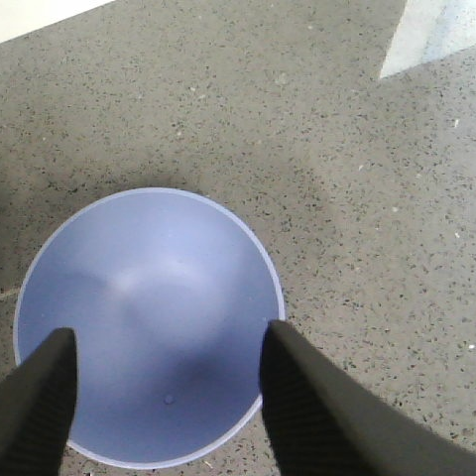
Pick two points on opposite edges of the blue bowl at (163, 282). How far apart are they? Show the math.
Physical size ≈ 15.0 cm
Edges: (81, 212), (226, 440)
Apparent size = sqrt((226 - 81)^2 + (440 - 212)^2) = 270 px
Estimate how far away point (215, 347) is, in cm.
31.1
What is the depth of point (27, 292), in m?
0.283
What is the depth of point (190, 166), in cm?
37.4
